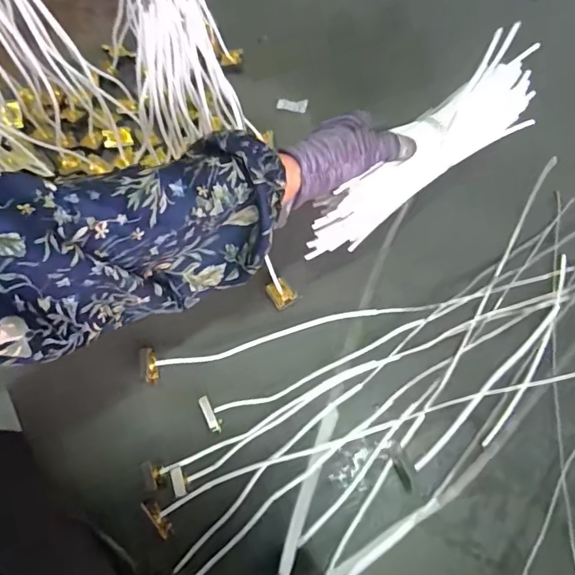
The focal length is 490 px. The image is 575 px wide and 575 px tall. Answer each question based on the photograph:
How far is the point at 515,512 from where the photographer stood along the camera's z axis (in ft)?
1.583

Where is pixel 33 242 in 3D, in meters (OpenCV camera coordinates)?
(-0.137, -0.025, 0.265)

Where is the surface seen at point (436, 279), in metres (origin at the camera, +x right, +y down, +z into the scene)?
(0.174, -0.010, 0.565)

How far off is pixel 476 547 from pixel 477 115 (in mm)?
424

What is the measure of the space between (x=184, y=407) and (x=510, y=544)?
34.7 centimetres

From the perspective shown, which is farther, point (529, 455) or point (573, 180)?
point (573, 180)

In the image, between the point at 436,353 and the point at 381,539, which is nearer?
the point at 381,539

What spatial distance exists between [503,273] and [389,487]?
26.9cm

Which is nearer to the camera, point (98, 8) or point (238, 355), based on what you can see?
point (238, 355)

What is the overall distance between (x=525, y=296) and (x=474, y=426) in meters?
0.160

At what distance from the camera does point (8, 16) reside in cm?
46.7

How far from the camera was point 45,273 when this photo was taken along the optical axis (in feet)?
0.953

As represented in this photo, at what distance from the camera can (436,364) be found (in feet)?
1.706

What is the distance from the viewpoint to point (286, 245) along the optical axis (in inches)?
22.71

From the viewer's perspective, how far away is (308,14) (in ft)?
2.415

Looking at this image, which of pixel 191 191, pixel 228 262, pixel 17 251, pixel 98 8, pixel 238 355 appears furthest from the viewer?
pixel 98 8

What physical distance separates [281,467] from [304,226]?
0.864 feet

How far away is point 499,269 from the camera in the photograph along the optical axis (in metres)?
0.558

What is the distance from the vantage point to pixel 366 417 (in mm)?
496

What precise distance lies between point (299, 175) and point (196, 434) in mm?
287

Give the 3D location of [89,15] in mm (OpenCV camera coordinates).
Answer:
(-737, -1014, 1784)

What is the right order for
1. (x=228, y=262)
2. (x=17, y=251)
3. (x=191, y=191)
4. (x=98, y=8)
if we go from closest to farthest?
(x=17, y=251), (x=191, y=191), (x=228, y=262), (x=98, y=8)

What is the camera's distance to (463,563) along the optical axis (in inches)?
18.58
